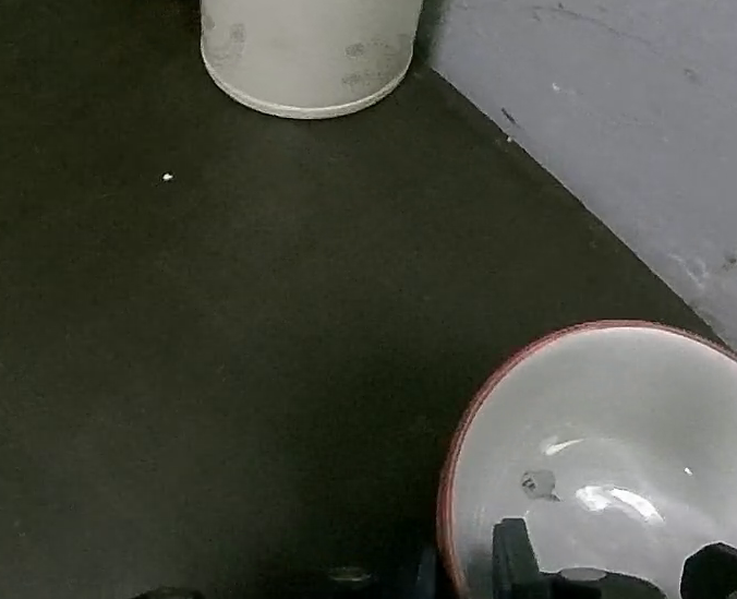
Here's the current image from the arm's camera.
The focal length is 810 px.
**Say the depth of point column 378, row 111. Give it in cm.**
Around 24.2 cm.

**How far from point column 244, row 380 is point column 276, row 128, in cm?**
Around 8.0 cm.

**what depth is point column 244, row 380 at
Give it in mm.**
Around 193 mm.

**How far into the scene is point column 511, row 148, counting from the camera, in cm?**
Around 24.0 cm.

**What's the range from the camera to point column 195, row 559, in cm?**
Around 17.0 cm.

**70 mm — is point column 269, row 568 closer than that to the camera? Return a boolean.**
False

